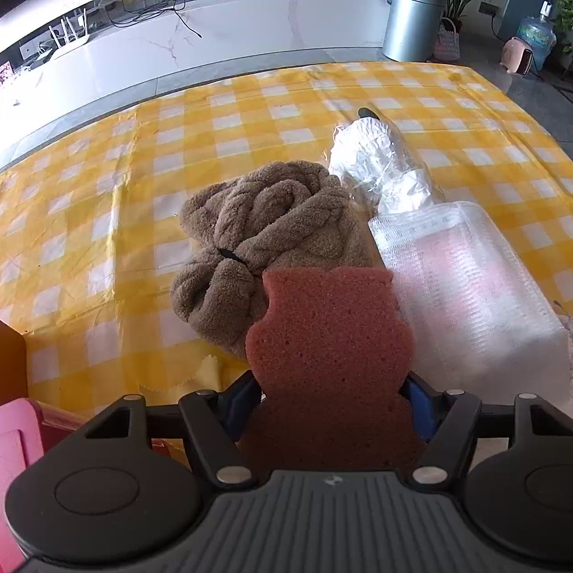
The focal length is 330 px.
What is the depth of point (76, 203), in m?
0.24
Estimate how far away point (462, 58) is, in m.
1.41
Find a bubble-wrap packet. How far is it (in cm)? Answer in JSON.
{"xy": [470, 295], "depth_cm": 16.1}
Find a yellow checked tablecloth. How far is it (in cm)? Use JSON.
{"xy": [108, 211], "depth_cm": 23.6}
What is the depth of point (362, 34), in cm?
125.6
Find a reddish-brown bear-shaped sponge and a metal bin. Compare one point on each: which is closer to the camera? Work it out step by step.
Reddish-brown bear-shaped sponge: at (332, 353), depth: about 13.7 cm
Metal bin: at (412, 27), depth: about 109.0 cm
Compare the depths: 13.7 < 109.0
Closer to the camera: reddish-brown bear-shaped sponge
